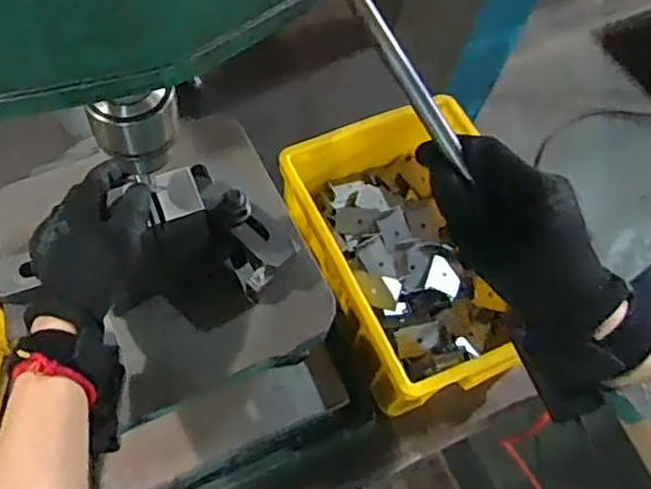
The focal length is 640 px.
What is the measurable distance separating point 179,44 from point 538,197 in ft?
0.724

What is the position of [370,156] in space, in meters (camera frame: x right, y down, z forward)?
(0.057, -0.116, 0.844)

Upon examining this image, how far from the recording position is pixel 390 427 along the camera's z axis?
78.5 cm

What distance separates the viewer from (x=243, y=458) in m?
0.712

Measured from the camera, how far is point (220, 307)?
0.552 m

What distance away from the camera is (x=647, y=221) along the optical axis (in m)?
1.912

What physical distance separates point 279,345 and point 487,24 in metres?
1.033

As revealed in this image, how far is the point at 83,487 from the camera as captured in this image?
36.2cm

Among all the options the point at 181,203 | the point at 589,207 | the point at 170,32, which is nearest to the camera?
the point at 170,32

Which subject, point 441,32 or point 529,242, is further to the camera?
point 441,32

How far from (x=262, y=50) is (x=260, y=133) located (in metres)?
0.139

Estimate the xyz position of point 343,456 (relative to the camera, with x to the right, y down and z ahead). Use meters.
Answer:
(0.017, 0.234, 0.755)

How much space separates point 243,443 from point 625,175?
1579 mm

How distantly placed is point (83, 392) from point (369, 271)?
48.8 centimetres

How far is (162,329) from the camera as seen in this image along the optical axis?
539 mm

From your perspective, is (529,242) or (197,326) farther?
(197,326)

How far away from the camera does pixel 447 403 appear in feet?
2.587

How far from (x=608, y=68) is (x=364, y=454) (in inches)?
76.41

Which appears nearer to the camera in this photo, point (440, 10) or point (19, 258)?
point (19, 258)

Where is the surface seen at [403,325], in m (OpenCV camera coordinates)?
(0.088, 0.091, 0.771)

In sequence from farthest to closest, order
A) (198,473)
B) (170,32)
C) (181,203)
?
(198,473) > (181,203) > (170,32)

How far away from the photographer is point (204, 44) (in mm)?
231

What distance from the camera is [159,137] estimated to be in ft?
1.314
